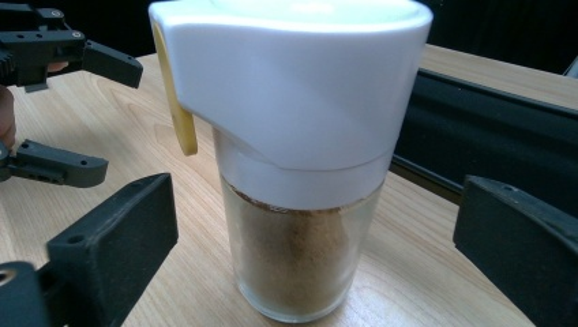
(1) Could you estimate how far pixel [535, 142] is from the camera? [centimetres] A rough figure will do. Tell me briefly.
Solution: From the lens, pixel [535, 142] is about 23 centimeters away.
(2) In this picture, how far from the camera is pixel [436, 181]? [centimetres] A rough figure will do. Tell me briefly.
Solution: Pixel [436, 181] is at a depth of 20 centimeters.
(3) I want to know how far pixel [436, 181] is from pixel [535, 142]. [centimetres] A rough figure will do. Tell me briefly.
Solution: Measured point to point, pixel [436, 181] and pixel [535, 142] are 11 centimeters apart.
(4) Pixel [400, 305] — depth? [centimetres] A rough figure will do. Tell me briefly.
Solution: Along the camera's viewing axis, pixel [400, 305] is 14 centimeters out.
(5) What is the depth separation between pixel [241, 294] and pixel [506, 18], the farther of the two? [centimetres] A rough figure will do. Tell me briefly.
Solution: From the camera, pixel [506, 18] is more distant than pixel [241, 294] by 151 centimeters.
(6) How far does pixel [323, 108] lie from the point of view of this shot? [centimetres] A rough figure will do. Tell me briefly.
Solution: The distance from the camera to pixel [323, 108] is 7 centimeters.
